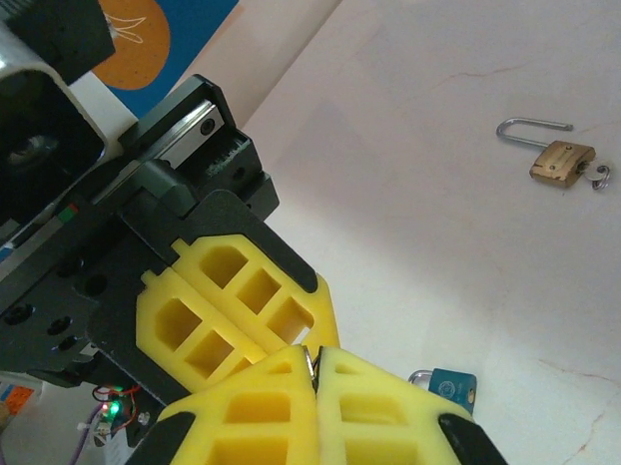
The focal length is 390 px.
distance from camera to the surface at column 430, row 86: 41.0 centimeters
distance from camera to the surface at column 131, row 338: 9.8 centimeters
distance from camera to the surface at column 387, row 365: 27.8 centimeters
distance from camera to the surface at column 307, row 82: 63.4 centimeters
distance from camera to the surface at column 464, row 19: 43.1 centimeters
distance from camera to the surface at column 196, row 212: 10.7 centimeters
